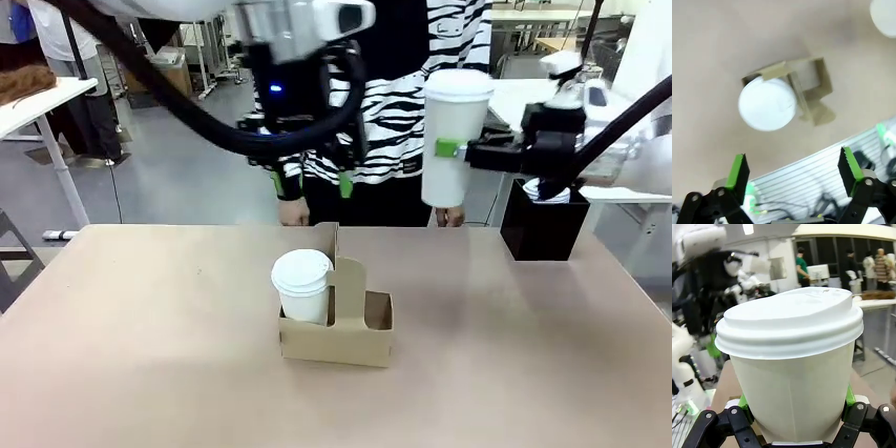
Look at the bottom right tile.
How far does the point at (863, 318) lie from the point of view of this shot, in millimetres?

3650 millimetres

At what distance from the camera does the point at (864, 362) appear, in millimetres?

2117 millimetres

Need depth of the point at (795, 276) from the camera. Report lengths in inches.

231.7 inches

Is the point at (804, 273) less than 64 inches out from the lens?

no

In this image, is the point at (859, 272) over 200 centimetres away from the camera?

yes

